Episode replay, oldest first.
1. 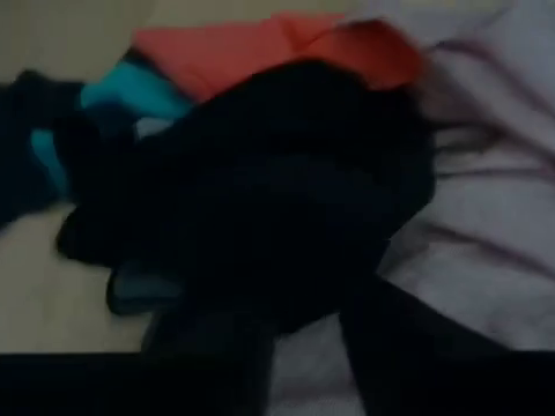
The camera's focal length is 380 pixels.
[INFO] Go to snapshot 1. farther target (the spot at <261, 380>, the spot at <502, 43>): spot at <502, 43>
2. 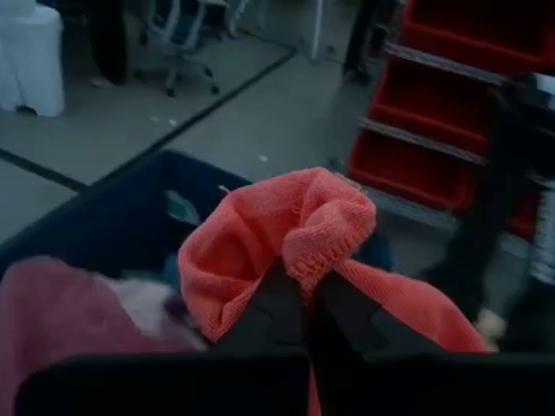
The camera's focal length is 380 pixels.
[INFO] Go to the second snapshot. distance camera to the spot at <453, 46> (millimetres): 1466
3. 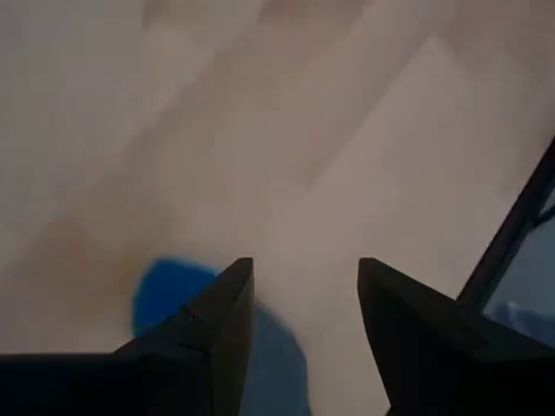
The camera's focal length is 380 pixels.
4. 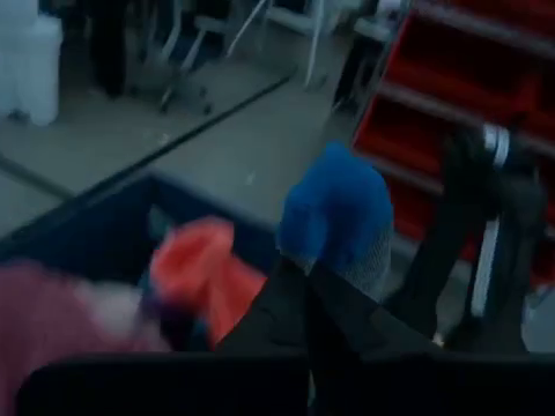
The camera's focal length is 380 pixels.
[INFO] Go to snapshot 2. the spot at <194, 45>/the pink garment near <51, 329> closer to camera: pink garment near <51, 329>
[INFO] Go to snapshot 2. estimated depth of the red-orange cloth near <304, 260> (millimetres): 93
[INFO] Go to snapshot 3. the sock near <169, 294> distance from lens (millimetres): 191
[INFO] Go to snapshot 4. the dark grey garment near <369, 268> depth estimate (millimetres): 119
